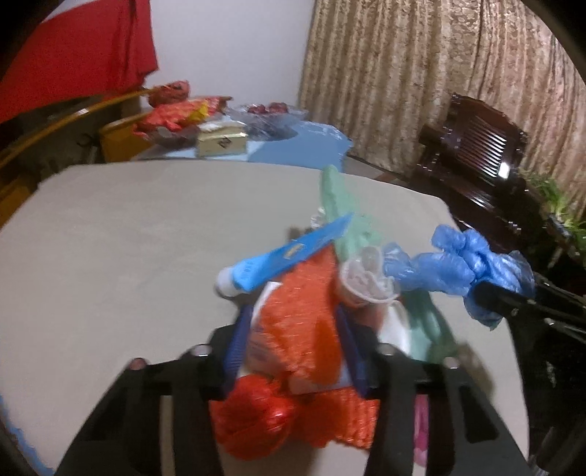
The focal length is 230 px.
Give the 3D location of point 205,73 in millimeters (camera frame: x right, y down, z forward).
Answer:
(-662, -1336, 1213)

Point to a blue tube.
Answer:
[285, 256]

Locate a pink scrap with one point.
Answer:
(421, 421)

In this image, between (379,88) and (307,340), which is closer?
(307,340)

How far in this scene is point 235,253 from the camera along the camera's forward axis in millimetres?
254

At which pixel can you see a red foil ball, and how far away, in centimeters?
(252, 417), 10.1 centimeters

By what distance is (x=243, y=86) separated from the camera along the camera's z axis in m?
1.543

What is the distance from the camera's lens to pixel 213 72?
1.255 metres

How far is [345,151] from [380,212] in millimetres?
625

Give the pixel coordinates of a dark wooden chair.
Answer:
[476, 146]

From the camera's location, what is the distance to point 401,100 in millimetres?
1500

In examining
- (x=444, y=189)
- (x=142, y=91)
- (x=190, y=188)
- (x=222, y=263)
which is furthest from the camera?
(x=444, y=189)

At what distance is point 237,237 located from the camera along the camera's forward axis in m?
0.275

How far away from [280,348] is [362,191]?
0.363m

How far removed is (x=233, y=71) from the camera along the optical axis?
1373mm

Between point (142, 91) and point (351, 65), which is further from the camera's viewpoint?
point (351, 65)

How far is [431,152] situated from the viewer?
1030mm

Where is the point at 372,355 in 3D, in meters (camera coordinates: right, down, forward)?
(0.030, 0.040, 0.074)

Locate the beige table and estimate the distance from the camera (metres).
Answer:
(128, 237), 0.253 metres

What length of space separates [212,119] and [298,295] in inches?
24.98

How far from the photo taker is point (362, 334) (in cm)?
8.8

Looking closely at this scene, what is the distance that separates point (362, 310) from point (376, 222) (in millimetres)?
233
